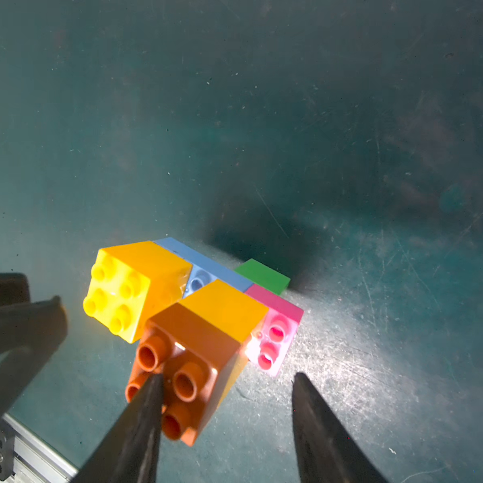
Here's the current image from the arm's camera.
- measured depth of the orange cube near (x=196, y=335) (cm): 9
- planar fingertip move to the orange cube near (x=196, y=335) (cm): 1 left; 2 up
